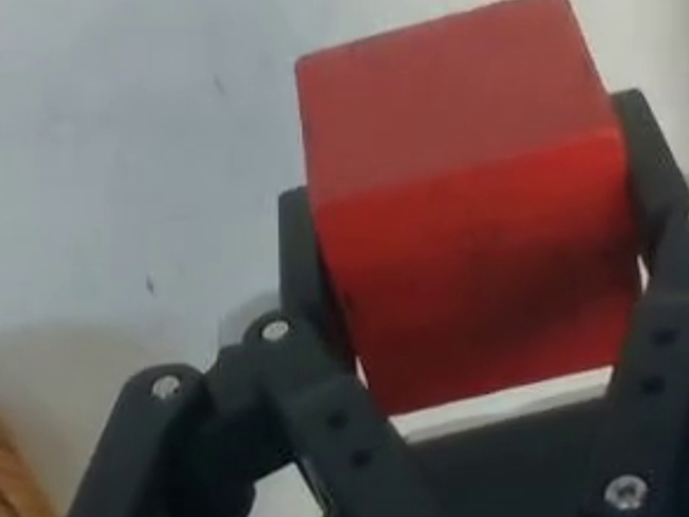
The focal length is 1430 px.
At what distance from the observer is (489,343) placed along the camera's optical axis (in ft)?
0.721

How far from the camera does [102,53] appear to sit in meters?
0.390

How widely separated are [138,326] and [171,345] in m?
0.012

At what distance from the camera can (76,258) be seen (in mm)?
423

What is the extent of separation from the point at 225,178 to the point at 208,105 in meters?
0.023

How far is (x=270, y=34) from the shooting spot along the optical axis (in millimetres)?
391

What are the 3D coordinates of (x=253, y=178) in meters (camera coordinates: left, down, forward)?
(0.026, -0.023, 0.413)

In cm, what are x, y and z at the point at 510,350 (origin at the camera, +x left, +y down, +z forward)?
(-2.6, 1.4, 22.1)

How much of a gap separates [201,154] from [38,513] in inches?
4.37

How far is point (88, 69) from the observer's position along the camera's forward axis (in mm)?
392

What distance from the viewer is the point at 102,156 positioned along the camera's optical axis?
407 millimetres

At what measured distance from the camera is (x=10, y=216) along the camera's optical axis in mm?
414

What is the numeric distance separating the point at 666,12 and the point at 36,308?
7.84 inches

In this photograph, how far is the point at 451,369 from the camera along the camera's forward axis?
0.730 feet

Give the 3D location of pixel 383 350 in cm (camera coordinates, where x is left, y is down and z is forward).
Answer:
(-0.6, 1.4, 22.0)

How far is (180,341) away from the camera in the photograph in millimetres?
443
